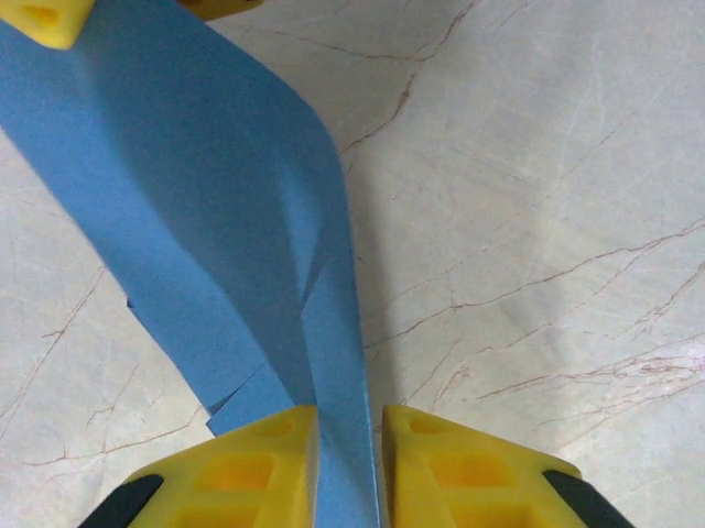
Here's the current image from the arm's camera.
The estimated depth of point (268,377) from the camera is 12.1 cm.
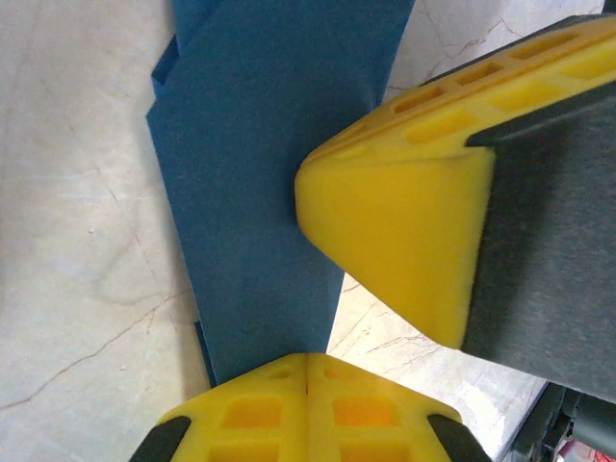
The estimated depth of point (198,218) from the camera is 6.5 cm.
